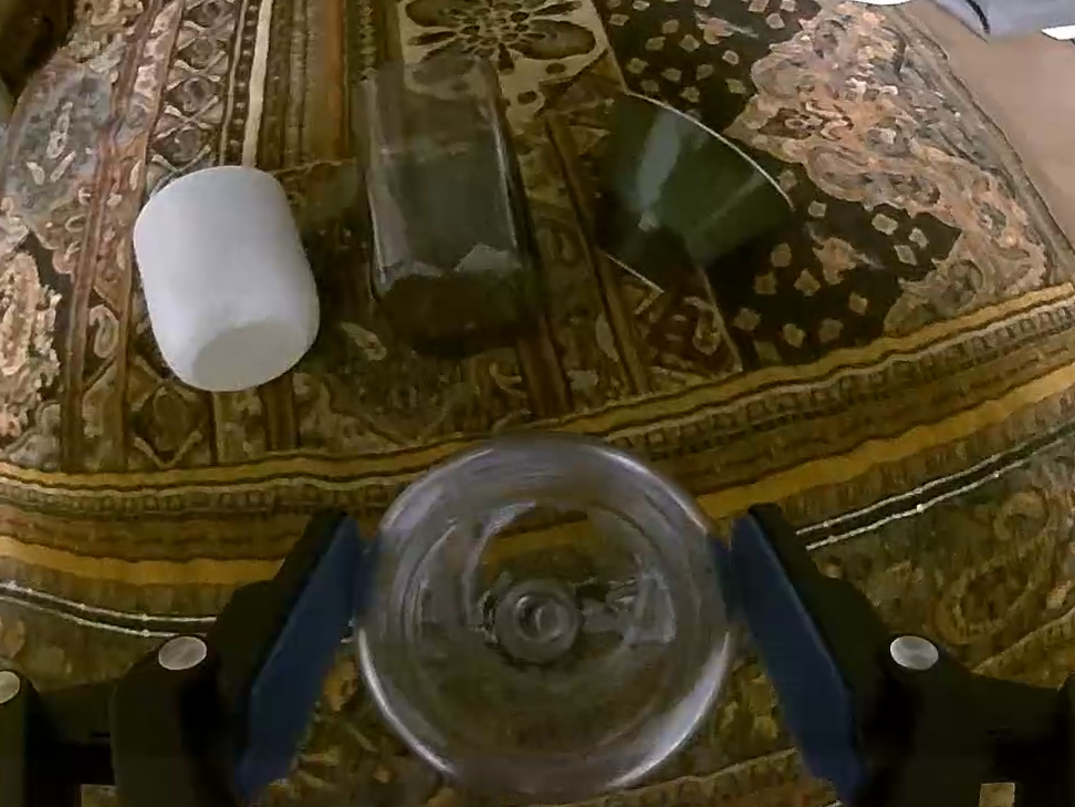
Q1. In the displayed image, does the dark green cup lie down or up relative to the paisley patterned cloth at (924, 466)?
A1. Up

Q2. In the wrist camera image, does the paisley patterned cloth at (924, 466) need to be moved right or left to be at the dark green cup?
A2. Left

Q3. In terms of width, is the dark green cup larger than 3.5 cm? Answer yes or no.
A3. Yes

